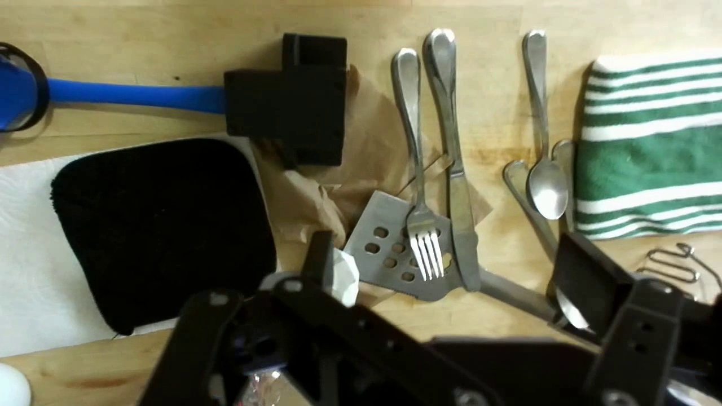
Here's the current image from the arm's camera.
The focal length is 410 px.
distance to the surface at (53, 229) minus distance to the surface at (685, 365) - 22.4 cm.
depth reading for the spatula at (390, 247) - 37.9 cm.
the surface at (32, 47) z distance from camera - 29.7 cm.
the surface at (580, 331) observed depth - 44.1 cm.
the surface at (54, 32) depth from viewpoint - 29.6 cm.
